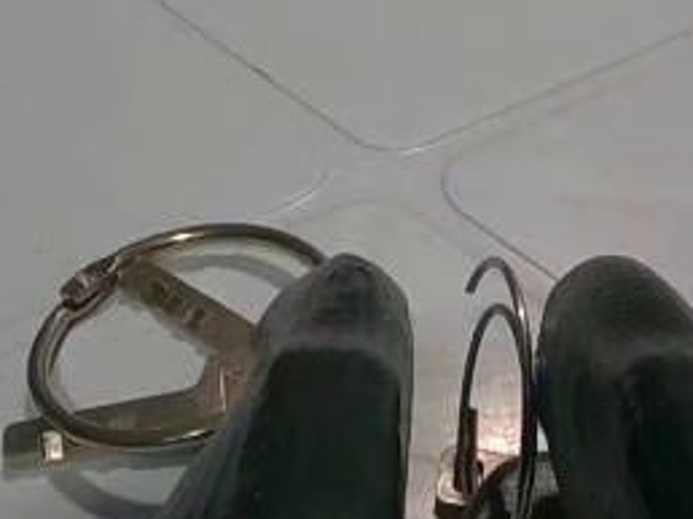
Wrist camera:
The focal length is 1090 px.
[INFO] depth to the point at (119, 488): 11.8 cm
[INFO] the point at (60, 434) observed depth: 12.3 cm
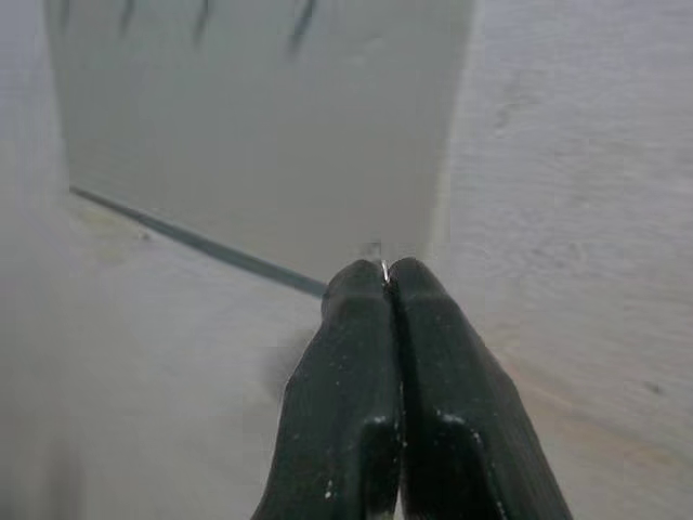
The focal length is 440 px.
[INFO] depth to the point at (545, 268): 16.6 cm
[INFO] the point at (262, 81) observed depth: 20.3 cm
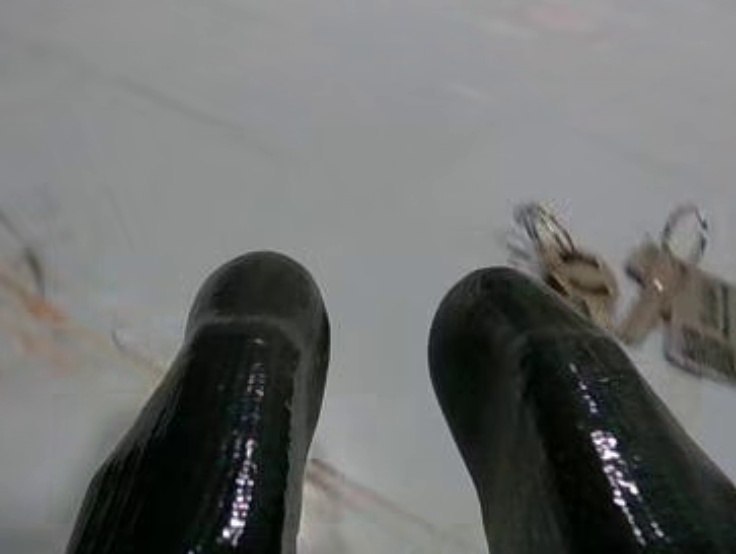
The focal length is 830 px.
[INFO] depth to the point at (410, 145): 29.2 cm
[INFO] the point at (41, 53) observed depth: 29.3 cm
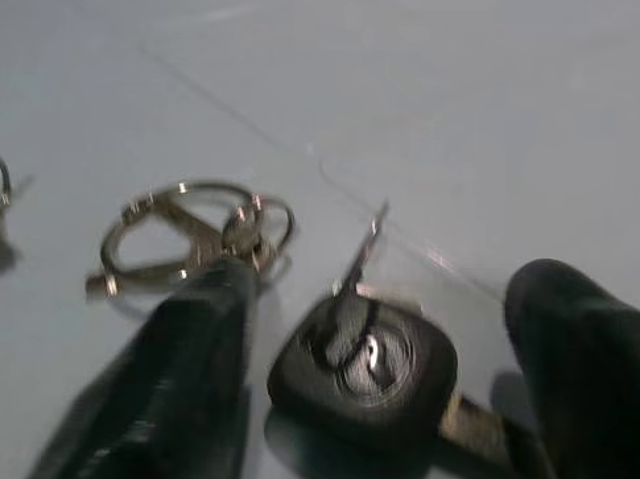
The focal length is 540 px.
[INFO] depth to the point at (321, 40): 20.8 cm
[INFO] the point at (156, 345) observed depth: 7.2 cm
